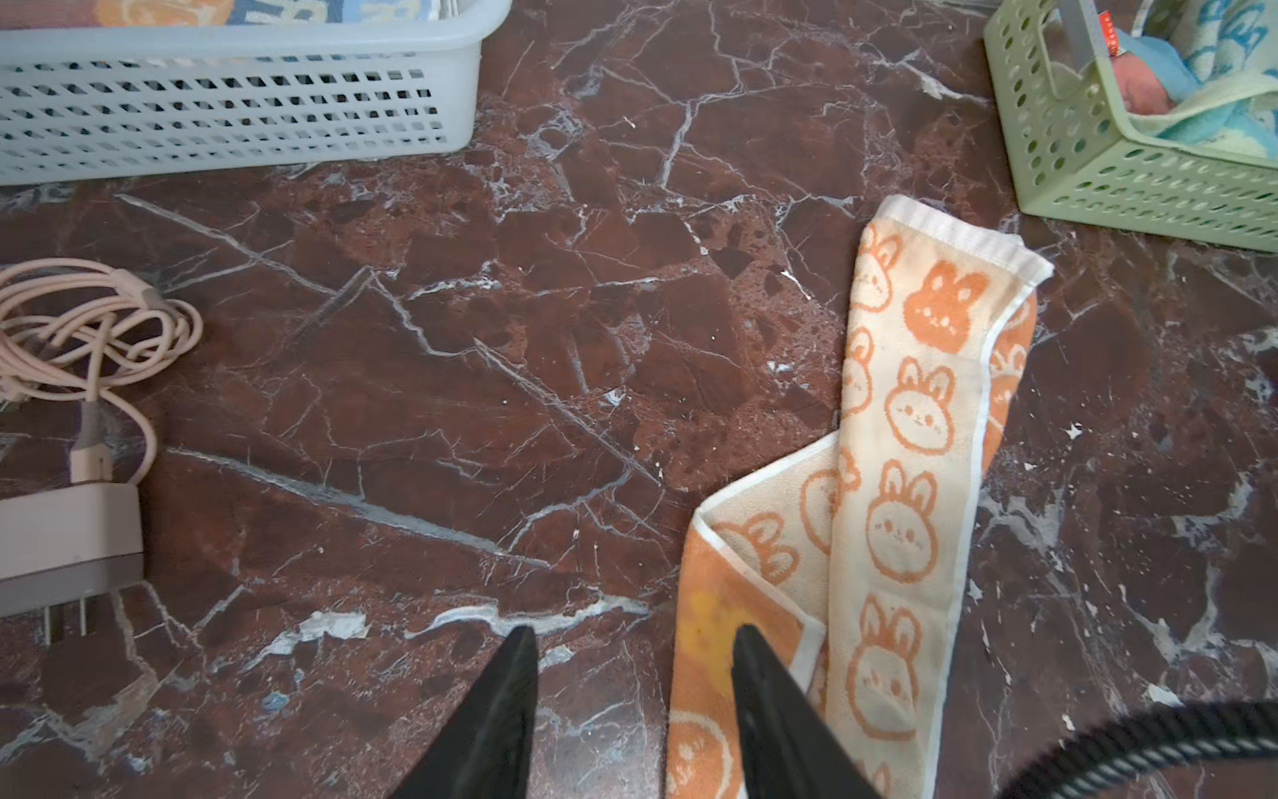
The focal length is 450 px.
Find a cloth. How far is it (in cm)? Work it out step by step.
Pixel: (832, 539)
Edges: (732, 484), (969, 538)
Size in pixels = sqrt((969 - 732)**2 + (538 - 484)**2) = 243 px
Actual size ~ 15.8 cm
Depth = focal length * actual size / size in pixels = 450 * 15.8 / 243 = 29.3 cm
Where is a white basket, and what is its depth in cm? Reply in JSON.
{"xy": [117, 101], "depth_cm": 21.7}
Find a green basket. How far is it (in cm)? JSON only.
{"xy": [1093, 173], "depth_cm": 32.1}
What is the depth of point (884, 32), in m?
0.405
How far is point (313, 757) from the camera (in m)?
0.212
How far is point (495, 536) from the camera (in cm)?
24.9
